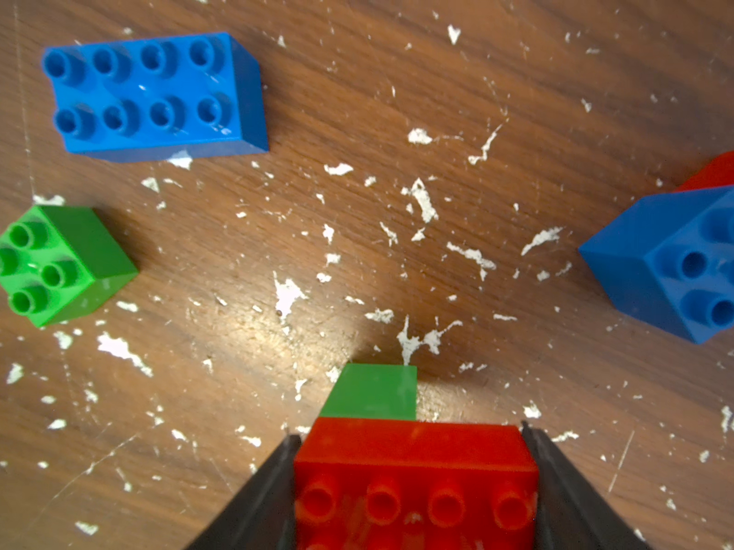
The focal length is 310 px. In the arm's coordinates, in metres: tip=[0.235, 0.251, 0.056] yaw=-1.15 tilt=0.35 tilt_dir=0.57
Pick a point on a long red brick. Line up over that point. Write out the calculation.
Long red brick: at (414, 480)
Going straight down, the gripper lands at: (405, 453)
Gap right in the image ≈ 0.003 m
Gap up in the image ≈ 0.006 m, ignoring height (the point only appears below the landing spot because of the viewpoint)
Image right, in the arm's axes = (cos(yaw), sin(yaw)) = (cos(-1.15), sin(-1.15)) = (0.408, -0.913)
Image up, in the arm's axes = (-sin(yaw), cos(yaw)) = (0.913, 0.408)
Move = gap right × image right + gap up × image up = 0.003 × (0.408, -0.913) + 0.006 × (0.913, 0.408) = (0.007, 0.000) m
Target = tip + move = (0.235, 0.251) + (0.007, 0.000) = (0.242, 0.251) m
Length of the move = √(0.007² + 0.000²) = 0.007 m
Lined up to begin with (within 0.02 m)? 0.007 < 0.02, so yes
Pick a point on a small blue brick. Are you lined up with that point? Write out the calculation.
Small blue brick: at (698, 262)
Going straight down, the gripper lands at: (405, 453)
Gap right in the image ≈ 0.081 m
Gap up in the image ≈ 0.056 m
Image right, in the arm's axes = (cos(yaw), sin(yaw)) = (cos(-1.15), sin(-1.15)) = (0.408, -0.913)
Image up, in the arm's axes = (-sin(yaw), cos(yaw)) = (0.913, 0.408)
Move = gap right × image right + gap up × image up = 0.081 × (0.408, -0.913) + 0.056 × (0.913, 0.408) = (0.084, -0.051) m
Target = tip + move = (0.235, 0.251) + (0.084, -0.051) = (0.319, 0.200) m
Length of the move = √(0.084² + (-0.051)²) = 0.098 m
Lined up (within 0.02 m)? 0.098 ≥ 0.02, so no
